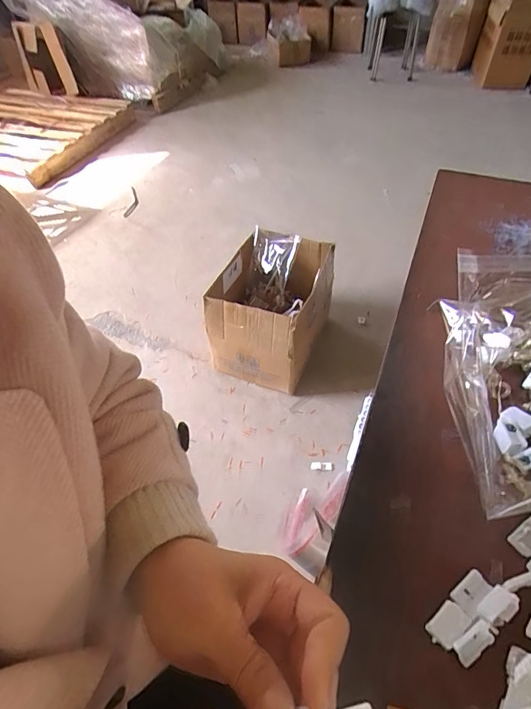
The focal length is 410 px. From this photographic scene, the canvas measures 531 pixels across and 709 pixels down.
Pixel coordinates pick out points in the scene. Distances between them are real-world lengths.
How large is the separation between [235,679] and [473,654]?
173 mm

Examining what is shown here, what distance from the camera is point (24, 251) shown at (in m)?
0.23

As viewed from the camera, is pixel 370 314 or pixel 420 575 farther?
pixel 370 314

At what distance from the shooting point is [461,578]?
0.29 meters

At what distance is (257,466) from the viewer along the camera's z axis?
110.7cm

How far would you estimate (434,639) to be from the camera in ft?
0.90

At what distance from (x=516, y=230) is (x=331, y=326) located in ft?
2.72

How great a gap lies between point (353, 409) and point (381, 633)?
956mm

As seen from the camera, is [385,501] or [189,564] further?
[385,501]

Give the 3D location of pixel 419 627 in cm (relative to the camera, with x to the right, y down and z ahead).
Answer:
(10.6, 18.7, 27.9)

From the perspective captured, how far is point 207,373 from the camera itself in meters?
1.31

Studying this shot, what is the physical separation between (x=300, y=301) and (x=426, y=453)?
0.90 meters

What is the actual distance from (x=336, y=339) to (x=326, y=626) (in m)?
1.19

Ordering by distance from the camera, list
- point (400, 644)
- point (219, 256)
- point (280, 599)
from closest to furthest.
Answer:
point (280, 599) → point (400, 644) → point (219, 256)

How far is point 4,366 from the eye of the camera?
218mm

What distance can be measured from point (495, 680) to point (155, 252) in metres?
1.72

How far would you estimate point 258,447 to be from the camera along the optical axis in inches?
45.51

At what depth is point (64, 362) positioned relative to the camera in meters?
0.23

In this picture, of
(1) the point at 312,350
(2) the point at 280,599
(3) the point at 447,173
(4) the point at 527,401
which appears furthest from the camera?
(1) the point at 312,350

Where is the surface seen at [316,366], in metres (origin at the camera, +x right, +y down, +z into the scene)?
(0.167, 0.038, 1.345)

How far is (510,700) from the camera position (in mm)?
237

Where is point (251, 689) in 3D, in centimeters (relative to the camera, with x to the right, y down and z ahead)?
(-0.6, 15.6, 19.0)

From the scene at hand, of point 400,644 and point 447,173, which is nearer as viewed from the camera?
point 400,644
